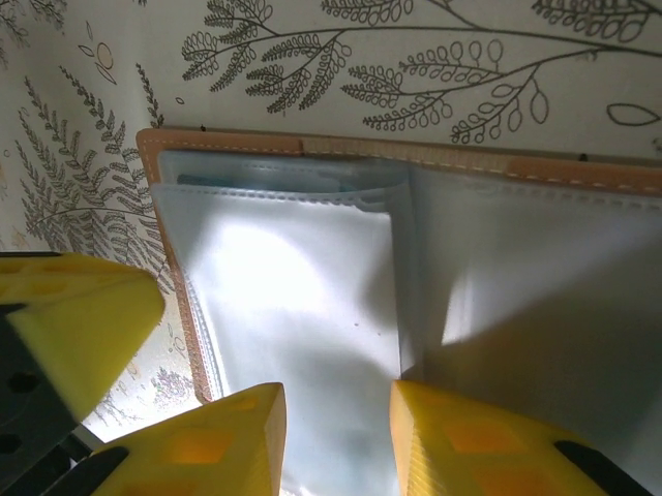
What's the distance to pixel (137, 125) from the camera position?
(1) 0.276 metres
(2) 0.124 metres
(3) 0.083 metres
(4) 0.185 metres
2
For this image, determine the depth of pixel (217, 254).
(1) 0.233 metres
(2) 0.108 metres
2
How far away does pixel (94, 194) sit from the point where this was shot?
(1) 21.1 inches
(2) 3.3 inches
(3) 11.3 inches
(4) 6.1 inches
4
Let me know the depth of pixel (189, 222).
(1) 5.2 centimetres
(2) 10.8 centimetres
2
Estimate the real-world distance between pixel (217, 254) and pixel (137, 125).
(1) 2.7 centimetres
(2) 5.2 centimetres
2
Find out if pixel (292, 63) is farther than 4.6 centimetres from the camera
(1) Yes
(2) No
1
